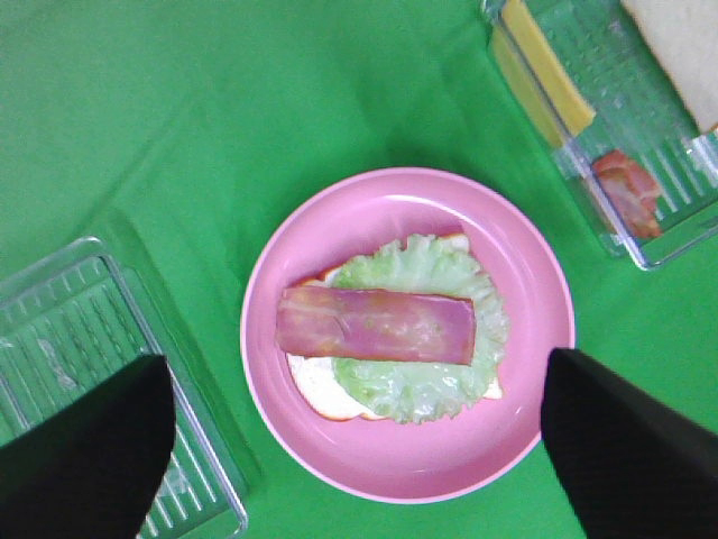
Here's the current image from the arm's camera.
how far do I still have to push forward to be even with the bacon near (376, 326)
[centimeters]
20.4 cm
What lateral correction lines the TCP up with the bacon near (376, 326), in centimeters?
1.5 cm right
